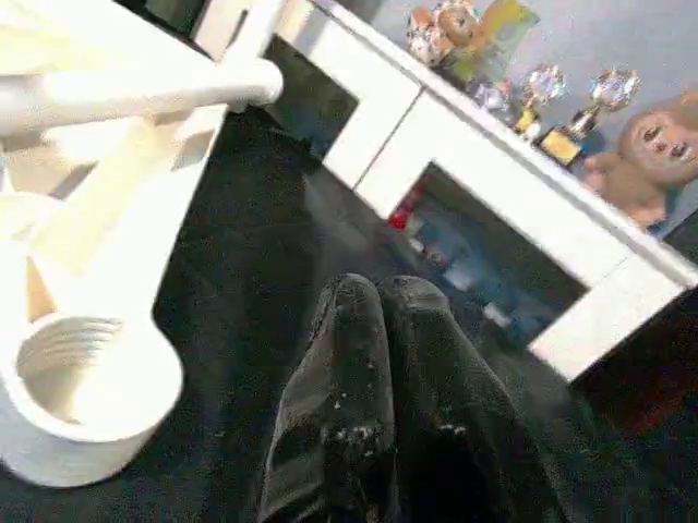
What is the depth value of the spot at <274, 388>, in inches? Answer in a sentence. Relative to the camera, the spot at <274, 388> sits at a depth of 8.9 inches.
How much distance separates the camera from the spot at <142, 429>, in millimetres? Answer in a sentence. The spot at <142, 429> appears at a camera distance of 141 millimetres.
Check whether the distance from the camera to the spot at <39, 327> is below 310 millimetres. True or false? true
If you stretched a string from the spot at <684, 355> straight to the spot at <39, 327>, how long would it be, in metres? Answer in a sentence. The spot at <684, 355> and the spot at <39, 327> sit about 0.588 metres from each other.
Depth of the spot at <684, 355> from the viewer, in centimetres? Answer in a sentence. The camera is separated from the spot at <684, 355> by 47.7 centimetres.
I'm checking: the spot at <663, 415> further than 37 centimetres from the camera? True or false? true
